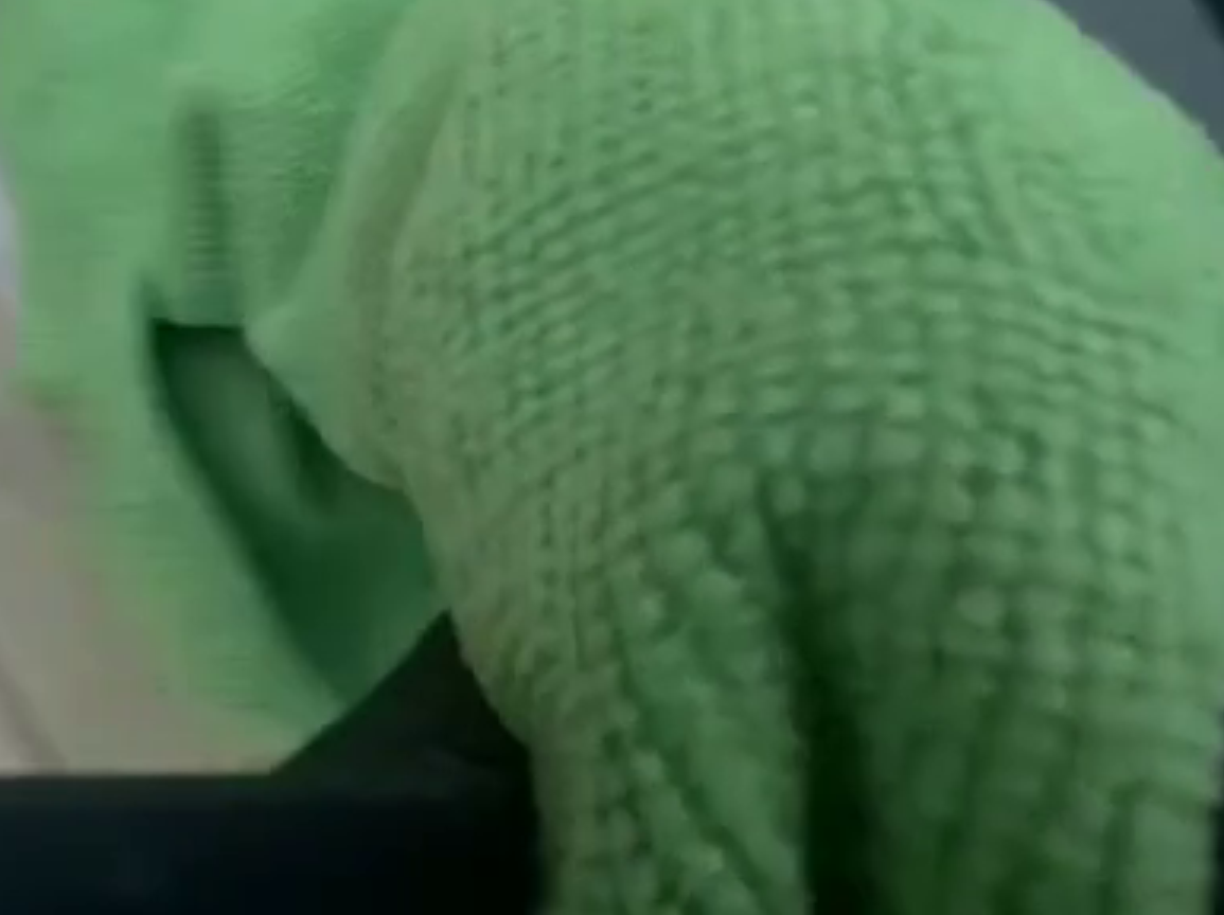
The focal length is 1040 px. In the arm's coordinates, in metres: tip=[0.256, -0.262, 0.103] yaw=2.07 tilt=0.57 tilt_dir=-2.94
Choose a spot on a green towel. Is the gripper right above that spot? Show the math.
Green towel: pixel (755, 347)
Going straight down, the gripper lands at: (632, 563)
Gap right in the picture ~ -0.007 m (measured parallel to the ground, though from here the point appears right of the landing spot)
Gap up in the picture ~ 0.012 m
Picture right, in the arm's axes = (cos(yaw), sin(yaw)) = (cos(2.07), sin(2.07)) = (-0.479, 0.878)
Picture up, in the arm's axes = (-sin(yaw), cos(yaw)) = (-0.878, -0.479)
Move = gap right * picture right + gap up * picture up = -0.007 * (-0.479, 0.878) + 0.012 * (-0.878, -0.479) = (-0.007, -0.012) m
New position = tip + move = (0.256, -0.262) + (-0.007, -0.012) = (0.249, -0.274) m
Length of the move = sqrt((-0.007)**2 + (-0.012)**2) = 0.014 m
Lined up (within 0.02 m)? 0.014 < 0.02, so yes
